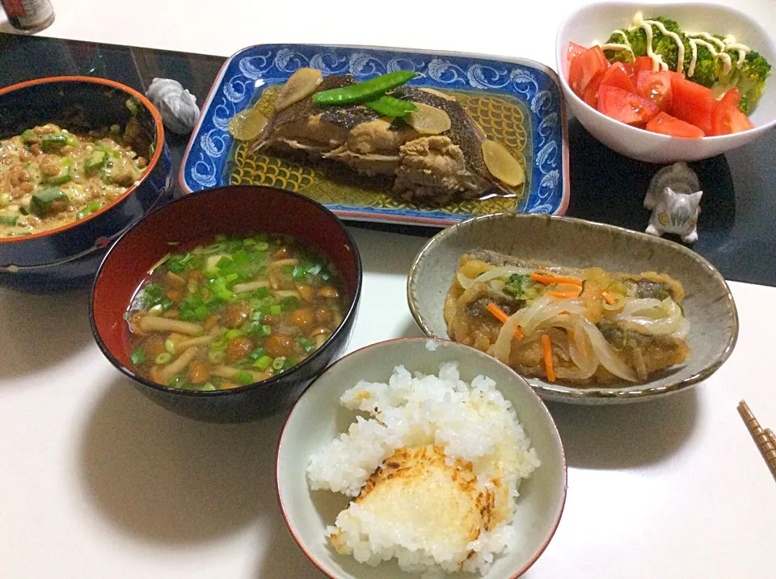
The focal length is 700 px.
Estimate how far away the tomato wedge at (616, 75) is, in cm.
47.0
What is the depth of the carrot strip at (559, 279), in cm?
36.8
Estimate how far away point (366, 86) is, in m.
0.478
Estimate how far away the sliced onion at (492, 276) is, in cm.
37.2
